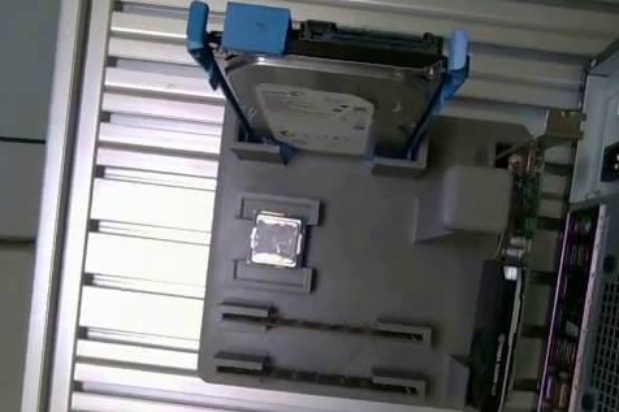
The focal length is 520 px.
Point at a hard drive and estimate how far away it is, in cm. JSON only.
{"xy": [329, 95], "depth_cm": 24.5}
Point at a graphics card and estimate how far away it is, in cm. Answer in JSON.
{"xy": [494, 335], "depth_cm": 29.4}
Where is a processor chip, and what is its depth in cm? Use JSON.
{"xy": [275, 239], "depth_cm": 35.0}
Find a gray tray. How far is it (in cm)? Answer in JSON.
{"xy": [355, 272], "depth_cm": 36.1}
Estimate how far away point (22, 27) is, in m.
1.17
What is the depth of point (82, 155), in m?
0.37
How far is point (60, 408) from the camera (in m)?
0.37
